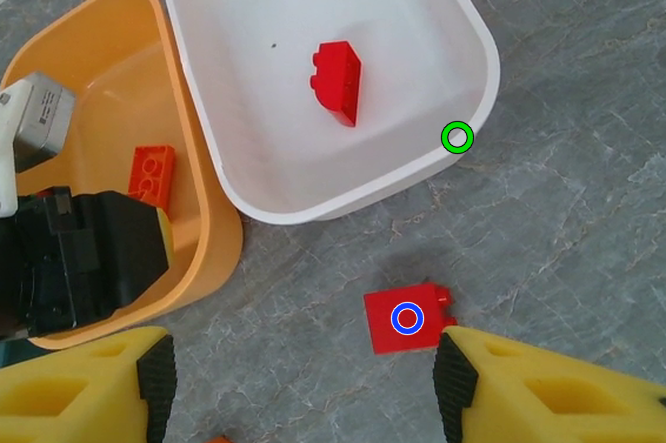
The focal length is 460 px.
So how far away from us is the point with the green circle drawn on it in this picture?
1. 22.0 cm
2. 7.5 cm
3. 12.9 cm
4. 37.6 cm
1. 22.0 cm
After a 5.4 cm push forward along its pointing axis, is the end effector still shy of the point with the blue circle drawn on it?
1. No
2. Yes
2. Yes
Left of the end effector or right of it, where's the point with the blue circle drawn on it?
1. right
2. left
1. right
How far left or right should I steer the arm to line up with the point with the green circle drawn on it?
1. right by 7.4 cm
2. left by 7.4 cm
1. right by 7.4 cm
